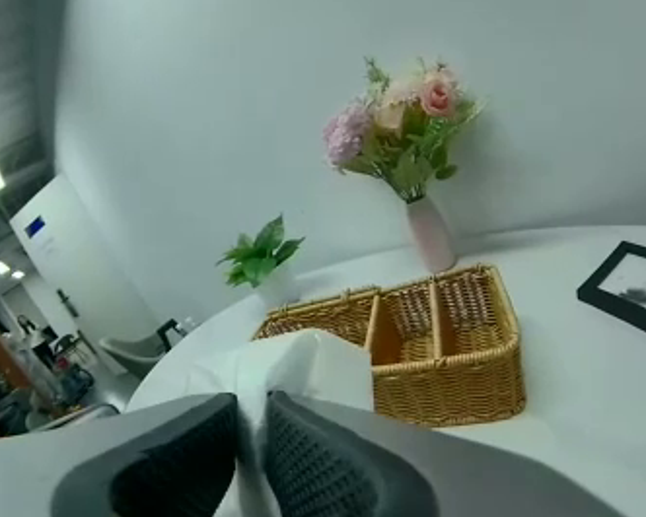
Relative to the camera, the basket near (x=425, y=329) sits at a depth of 38.3 centimeters.
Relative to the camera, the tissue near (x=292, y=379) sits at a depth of 11.2 centimeters.
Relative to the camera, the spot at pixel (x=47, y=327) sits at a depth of 286.8 centimeters.
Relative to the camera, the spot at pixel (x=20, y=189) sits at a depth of 224.7 centimeters.
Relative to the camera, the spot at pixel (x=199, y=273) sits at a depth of 130.3 centimeters.
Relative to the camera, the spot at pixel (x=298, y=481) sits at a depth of 8.5 centimeters.
